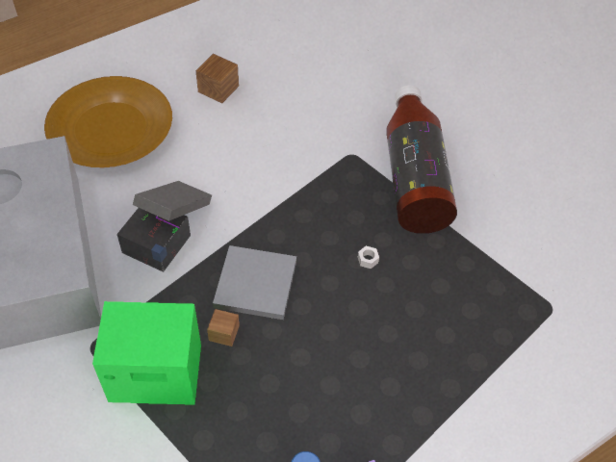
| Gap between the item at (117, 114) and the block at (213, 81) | 0.042 meters |
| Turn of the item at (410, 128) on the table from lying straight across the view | 88° |
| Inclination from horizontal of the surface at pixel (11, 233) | 0° |
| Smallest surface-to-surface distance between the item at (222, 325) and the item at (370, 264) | 0.141 meters |
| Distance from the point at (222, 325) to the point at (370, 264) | 0.167 meters |
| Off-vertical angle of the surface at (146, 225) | 90° |
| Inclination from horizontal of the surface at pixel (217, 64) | 0° |
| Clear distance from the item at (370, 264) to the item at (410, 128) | 0.037 meters |
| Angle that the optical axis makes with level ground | 54° |
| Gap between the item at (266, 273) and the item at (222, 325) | 0.014 meters |
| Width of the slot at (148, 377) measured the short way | 0.016 meters |
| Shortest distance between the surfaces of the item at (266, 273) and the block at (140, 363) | 0.043 meters |
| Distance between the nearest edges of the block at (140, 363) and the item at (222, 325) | 0.008 meters |
